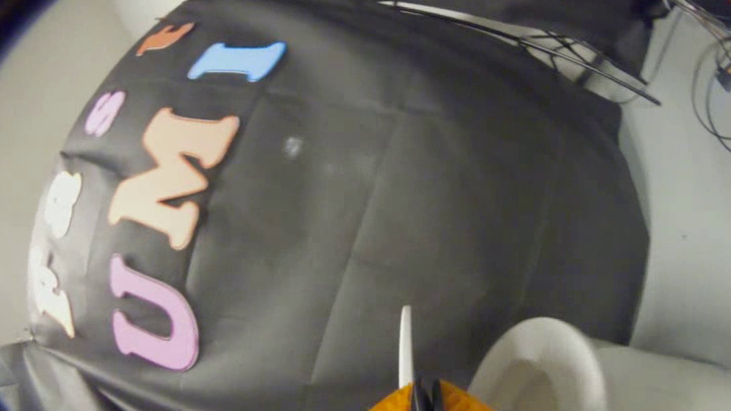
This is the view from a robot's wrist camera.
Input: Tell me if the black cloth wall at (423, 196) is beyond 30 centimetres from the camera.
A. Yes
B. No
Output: A
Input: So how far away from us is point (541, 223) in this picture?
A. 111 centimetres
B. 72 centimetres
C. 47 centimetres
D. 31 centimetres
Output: C
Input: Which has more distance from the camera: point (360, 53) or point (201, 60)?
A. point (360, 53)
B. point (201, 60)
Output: B
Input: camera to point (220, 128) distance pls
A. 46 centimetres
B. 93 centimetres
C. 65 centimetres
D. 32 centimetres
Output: C
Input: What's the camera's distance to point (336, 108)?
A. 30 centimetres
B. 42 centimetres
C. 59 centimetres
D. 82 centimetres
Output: C
